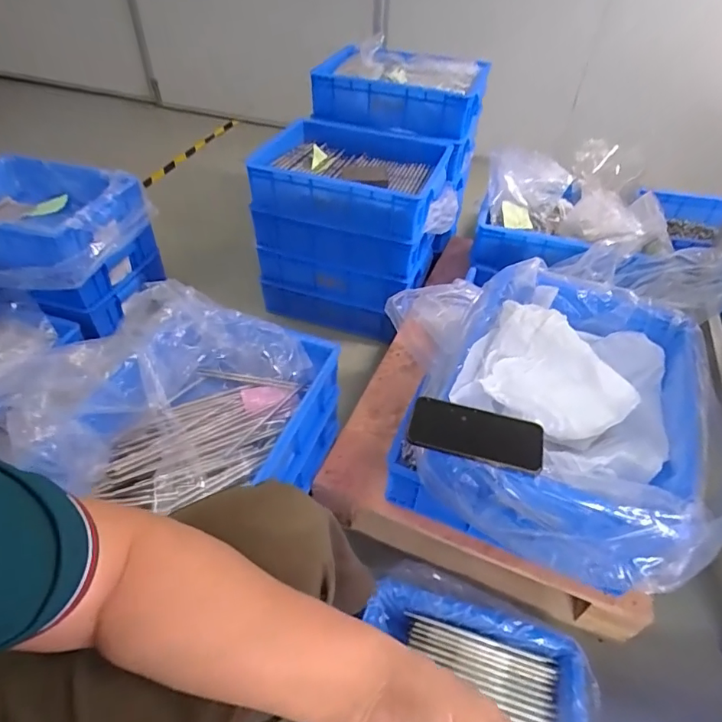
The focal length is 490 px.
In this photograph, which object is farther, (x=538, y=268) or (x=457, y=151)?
(x=457, y=151)

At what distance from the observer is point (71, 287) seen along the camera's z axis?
1.141m

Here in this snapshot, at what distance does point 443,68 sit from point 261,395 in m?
0.987

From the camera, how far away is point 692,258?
36.33 inches

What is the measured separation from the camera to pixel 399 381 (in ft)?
3.413

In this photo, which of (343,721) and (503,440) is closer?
(343,721)

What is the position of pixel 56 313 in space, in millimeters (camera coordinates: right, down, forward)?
(-756, -117, 1209)

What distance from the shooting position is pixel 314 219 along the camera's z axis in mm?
1096

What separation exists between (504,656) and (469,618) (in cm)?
8.4

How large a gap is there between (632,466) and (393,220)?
2.113ft

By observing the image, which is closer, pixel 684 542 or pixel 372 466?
pixel 684 542

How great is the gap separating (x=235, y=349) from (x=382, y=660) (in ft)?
1.937

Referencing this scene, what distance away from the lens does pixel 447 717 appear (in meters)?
0.278

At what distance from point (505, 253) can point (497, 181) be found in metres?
0.170

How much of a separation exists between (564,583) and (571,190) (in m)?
0.875

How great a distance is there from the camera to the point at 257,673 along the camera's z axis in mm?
306

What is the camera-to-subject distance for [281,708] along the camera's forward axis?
1.009 feet

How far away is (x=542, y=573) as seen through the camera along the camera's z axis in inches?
29.86

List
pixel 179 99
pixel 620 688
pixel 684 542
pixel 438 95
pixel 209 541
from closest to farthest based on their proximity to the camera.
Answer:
pixel 209 541 → pixel 684 542 → pixel 620 688 → pixel 438 95 → pixel 179 99

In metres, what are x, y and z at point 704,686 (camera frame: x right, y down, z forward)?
(0.583, 0.553, 0.829)

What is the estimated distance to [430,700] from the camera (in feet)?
0.946

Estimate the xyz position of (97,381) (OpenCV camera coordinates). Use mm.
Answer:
(-394, 30, 729)

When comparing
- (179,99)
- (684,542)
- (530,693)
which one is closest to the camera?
(684,542)
